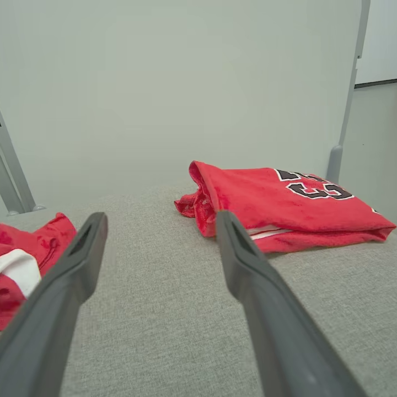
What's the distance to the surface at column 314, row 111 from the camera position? It's about 0.864 metres away.
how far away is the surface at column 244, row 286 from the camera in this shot Around 0.085 metres.
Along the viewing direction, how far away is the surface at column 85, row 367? Roughly 0.195 metres.
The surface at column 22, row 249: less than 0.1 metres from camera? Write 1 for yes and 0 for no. 0
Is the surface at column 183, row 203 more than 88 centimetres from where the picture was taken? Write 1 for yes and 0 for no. 0
